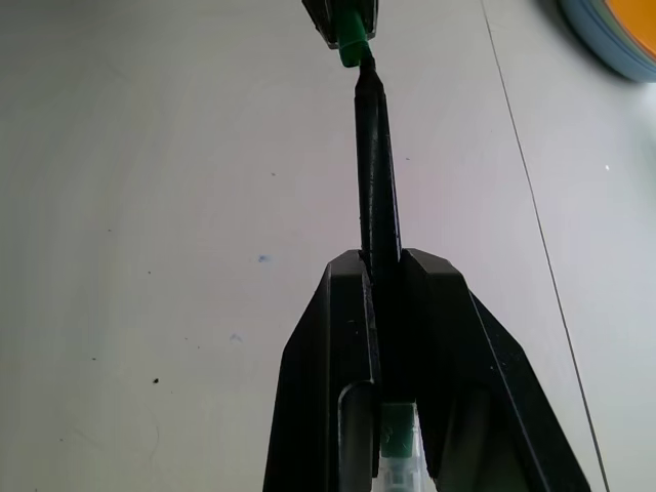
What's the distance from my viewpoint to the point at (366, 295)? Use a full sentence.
The distance from the camera to the point at (366, 295) is 3 in.
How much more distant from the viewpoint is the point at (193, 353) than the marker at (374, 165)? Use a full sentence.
The extra depth of the point at (193, 353) over the marker at (374, 165) is 3 in.
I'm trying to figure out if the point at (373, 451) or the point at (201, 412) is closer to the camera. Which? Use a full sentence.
Checking the point at (373, 451) against the point at (201, 412), the one with less depth is the point at (373, 451).
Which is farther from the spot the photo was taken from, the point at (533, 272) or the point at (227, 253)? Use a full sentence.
Looking at the point at (533, 272) and the point at (227, 253), the one further back is the point at (533, 272).
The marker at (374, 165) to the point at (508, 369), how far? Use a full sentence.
As the crow flies, the marker at (374, 165) to the point at (508, 369) is 2 in.
